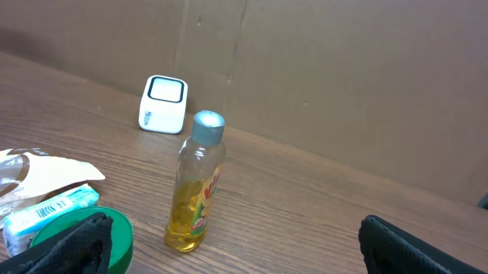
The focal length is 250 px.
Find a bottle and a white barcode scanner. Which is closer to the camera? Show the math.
Bottle: pixel (202, 151), depth ≈ 23.9 cm
White barcode scanner: pixel (163, 101), depth ≈ 51.2 cm
Comparison: 23.9 < 51.2
Closer: bottle
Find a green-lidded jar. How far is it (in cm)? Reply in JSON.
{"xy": [123, 232], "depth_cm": 19.4}
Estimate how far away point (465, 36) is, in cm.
47.8
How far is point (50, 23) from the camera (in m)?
0.667
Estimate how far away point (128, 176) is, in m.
0.379
